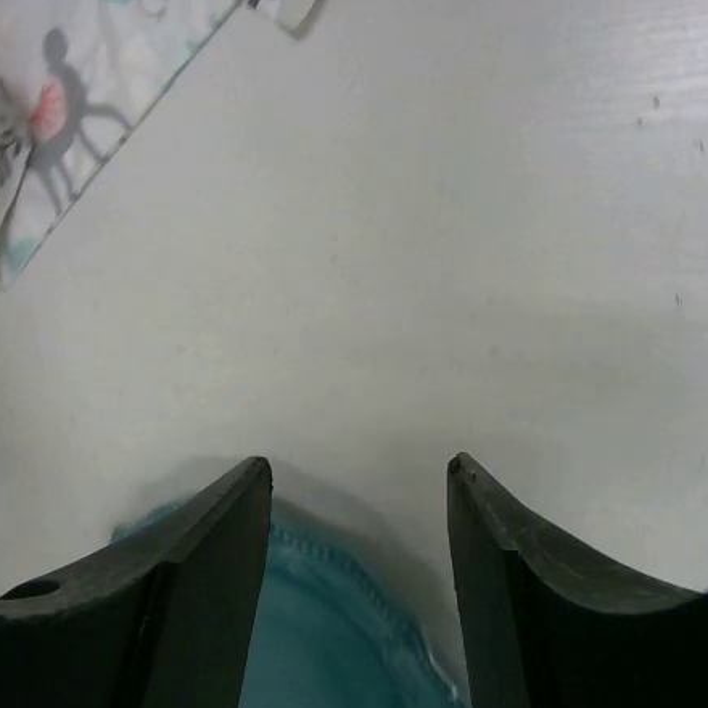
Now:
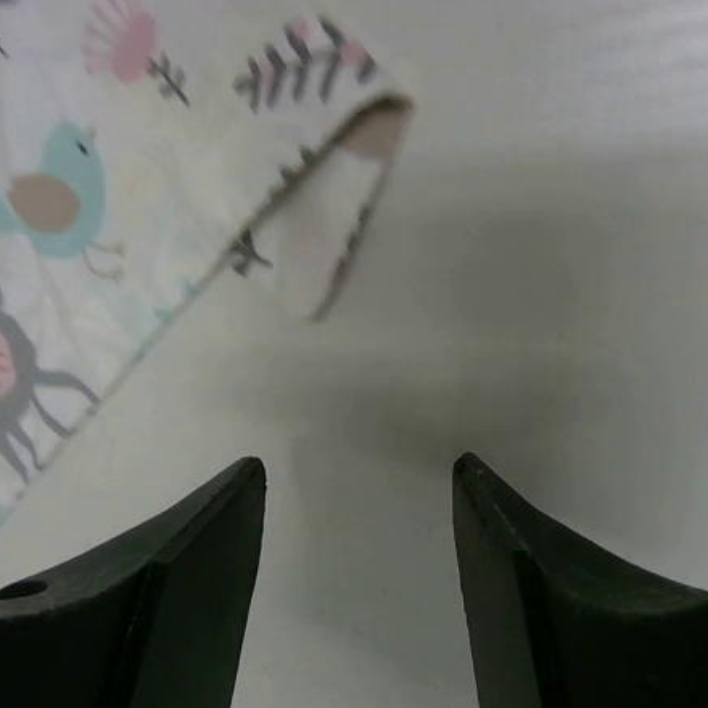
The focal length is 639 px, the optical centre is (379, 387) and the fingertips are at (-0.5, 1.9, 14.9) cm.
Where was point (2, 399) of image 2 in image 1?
[52, 138]
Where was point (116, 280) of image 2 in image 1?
[159, 19]
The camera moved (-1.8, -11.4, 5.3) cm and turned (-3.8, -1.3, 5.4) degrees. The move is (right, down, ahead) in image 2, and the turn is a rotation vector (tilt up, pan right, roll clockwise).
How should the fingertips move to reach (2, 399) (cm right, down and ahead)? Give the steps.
In image 1: (52, 138)
Lens distortion: small
Corrected for the turn = (52, 138) rotated by (3.8, 1.3, -5.4) degrees = (37, 123)
Disparity in y = 123 - 399 = -276 px
Pixels from centre = 123 - 387 = -264 px
Depth = (focal length × move down - pixels from centre × move ahead) / disparity = (639 × (-11.4) - (-264) × 5.3) / (-276) = (-7284.6 - (-1399.2)) / (-276) = -5885.4 / (-276) = 21.3 cm
Right of the camera = (x - centre x) × depth / focal length = (2 - 379) × 21.3 / 639 = -12.6 cm
Down from the camera = (y - centre y) × depth / focal length = (399 - 387) × 21.3 / 639 = 0.4 cm
From the fingertips = (right, down, depth) - fingertips = (-12.6, 0.4, 21.3) - (-0.5, 1.9, 14.9) = (-12.1, -1.5, 6.4) cm
If I closed now, would that point be between the fingertips? no
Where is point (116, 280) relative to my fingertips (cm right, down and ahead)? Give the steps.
In image 1: (159, 19)
Lens distortion: small
Corrected for the turn = (159, 19) rotated by (3.8, 1.3, -5.4) degrees = (130, -13)
Disparity in y = -13 - 280 = -293 px
Pixels from centre = -13 - 387 = -400 px
Depth = (focal length × move down - pixels from centre × move ahead) / disparity = (639 × (-11.4) - (-400) × 5.3) / (-293) = (-7284.6 - (-2120)) / (-293) = -5164.6 / (-293) = 17.6 cm
Right of the camera = (x - centre x) × depth / focal length = (116 - 379) × 17.6 / 639 = -7.2 cm
Down from the camera = (y - centre y) × depth / focal length = (280 - 387) × 17.6 / 639 = -2.9 cm
From the fingertips = (right, down, depth) - fingertips = (-7.2, -2.9, 17.6) - (-0.5, 1.9, 14.9) = (-6.7, -4.8, 2.7) cm
If I closed now, would that point be between the fingertips? no
